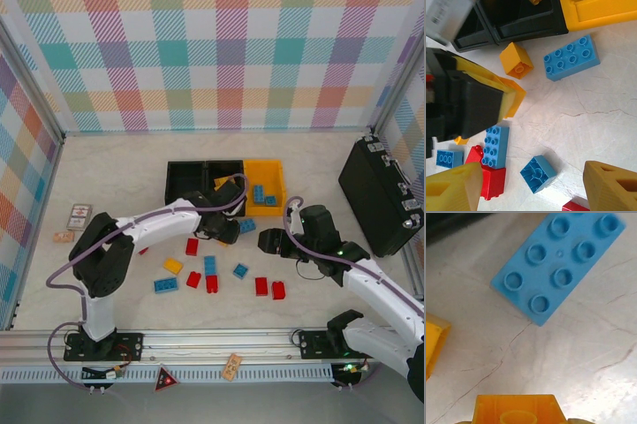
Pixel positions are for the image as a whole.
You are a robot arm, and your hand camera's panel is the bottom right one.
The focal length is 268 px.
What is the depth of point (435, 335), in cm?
10.9
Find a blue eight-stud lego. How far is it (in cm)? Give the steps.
Pixel: (559, 249)
Opposite edges: (534, 231), (585, 275)
Size in pixels = sqrt((585 - 534)^2 + (275 - 231)^2) = 67 px
True size ≈ 3.1 cm
Depth = focal length * true size / size in pixels = 268 * 3.1 / 67 = 12.4 cm
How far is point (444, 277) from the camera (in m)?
0.14
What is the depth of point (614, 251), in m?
0.15
